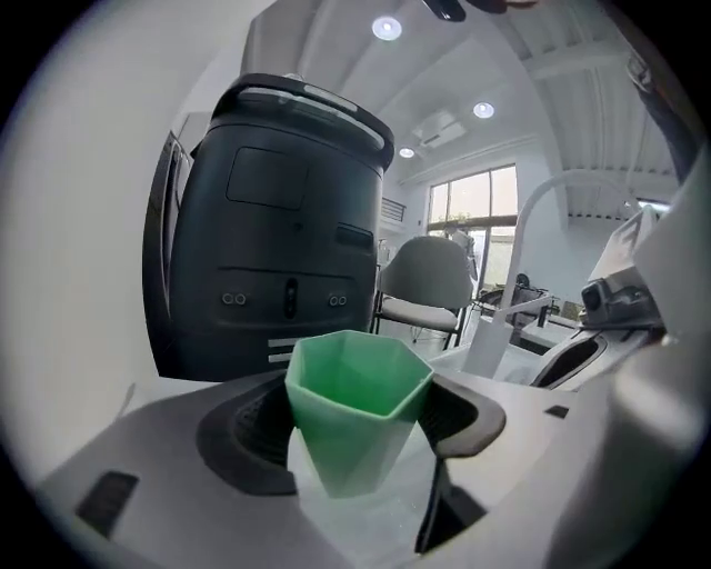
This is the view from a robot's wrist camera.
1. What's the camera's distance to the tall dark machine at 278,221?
12.0 inches
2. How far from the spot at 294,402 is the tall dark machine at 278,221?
12.8 inches
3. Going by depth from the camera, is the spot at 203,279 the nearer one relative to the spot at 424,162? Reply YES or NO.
YES
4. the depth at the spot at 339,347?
4.4 inches
